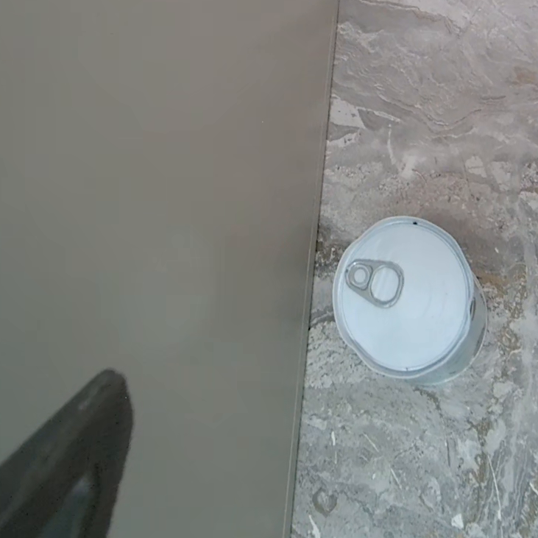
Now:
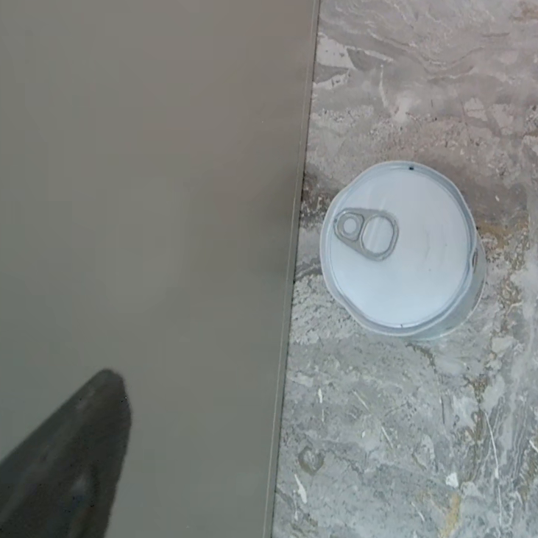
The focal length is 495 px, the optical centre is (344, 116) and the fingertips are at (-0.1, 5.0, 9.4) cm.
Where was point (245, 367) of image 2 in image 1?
[264, 408]
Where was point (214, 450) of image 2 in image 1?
[236, 485]
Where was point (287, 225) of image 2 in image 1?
[302, 274]
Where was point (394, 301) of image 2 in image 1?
[400, 345]
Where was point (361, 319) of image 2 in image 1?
[371, 363]
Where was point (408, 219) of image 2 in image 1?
[413, 269]
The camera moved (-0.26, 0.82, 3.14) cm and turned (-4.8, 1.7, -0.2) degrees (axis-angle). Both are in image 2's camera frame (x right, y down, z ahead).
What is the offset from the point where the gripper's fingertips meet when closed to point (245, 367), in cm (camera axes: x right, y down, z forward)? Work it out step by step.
In image 1: (264, 408)
Lens distortion: small, but non-square pixels can throw off triangulation
Depth by eye ~ 24.6 cm
Right of the camera ~ -4.9 cm
Down from the camera ~ 11.7 cm
From the fingertips = (right, down, depth) - fingertips = (-4.9, 11.7, 24.6) - (-0.1, 5.0, 9.4) = (-4.8, 6.7, 15.2) cm
Between the fingers? no
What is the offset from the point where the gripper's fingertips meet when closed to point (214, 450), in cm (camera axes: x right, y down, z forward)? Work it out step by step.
In image 1: (236, 485)
Lens distortion: small, but non-square pixels can throw off triangulation
Depth by eye ~ 21.8 cm
Right of the camera ~ -5.7 cm
Down from the camera ~ 13.8 cm
From the fingertips = (right, down, depth) - fingertips = (-5.7, 13.8, 21.8) - (-0.1, 5.0, 9.4) = (-5.6, 8.8, 12.4) cm
Between the fingers? no
